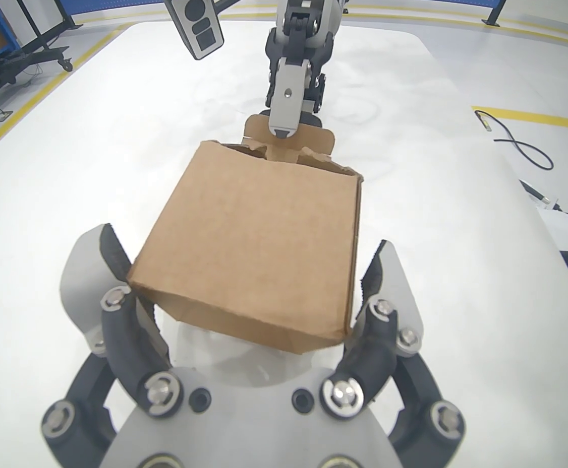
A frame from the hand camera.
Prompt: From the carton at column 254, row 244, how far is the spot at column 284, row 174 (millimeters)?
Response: 41

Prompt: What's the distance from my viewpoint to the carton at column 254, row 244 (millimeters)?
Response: 96

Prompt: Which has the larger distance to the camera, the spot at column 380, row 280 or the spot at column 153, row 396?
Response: spot at column 380, row 280

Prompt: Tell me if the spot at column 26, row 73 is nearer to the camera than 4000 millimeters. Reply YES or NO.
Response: YES

